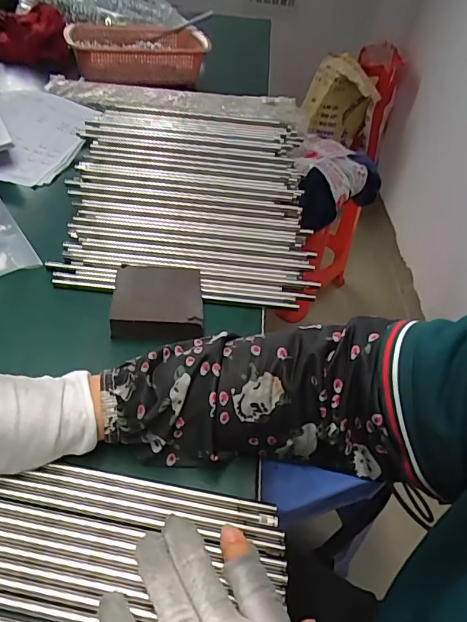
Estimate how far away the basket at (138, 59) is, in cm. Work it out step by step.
Edge pixels: (66, 41), (211, 45)
Real size ≈ 31.6 cm
Size in the image = √((211 - 66)² + (45 - 41)²) = 145 px
Focal length ≈ 440 px
Depth = focal length × real size / size in the image = 440 × 31.6 / 145 = 95.9 cm
